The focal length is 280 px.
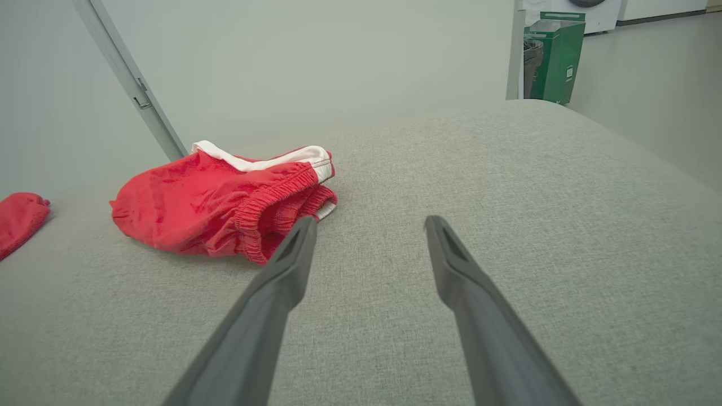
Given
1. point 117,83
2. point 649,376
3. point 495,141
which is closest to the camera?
point 649,376

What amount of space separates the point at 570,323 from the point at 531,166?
166 millimetres

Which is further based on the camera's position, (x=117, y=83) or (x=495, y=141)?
(x=117, y=83)

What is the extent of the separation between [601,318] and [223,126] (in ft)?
2.77

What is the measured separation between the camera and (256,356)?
0.198 feet

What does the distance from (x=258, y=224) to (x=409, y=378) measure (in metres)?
0.15

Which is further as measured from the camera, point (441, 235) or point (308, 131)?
point (308, 131)

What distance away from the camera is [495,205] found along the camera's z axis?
243mm

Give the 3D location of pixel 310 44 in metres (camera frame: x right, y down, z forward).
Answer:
(-0.117, -0.368, 0.645)

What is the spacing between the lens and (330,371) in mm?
175

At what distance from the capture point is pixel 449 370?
163 millimetres

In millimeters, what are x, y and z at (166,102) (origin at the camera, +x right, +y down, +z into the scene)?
(-514, -264, 723)

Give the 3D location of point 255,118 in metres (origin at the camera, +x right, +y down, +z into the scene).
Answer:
(-0.283, -0.226, 0.750)

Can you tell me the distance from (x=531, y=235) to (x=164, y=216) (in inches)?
12.95

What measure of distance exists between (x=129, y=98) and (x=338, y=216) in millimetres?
784

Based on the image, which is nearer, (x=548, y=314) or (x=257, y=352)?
(x=257, y=352)

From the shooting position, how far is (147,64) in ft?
2.19

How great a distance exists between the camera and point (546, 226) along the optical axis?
217 mm

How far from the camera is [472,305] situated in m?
0.07

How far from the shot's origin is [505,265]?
19.8 cm

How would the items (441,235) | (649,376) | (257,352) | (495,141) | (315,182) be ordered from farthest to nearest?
1. (495,141)
2. (315,182)
3. (649,376)
4. (441,235)
5. (257,352)

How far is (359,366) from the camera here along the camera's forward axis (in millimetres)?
174

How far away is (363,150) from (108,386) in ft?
1.09
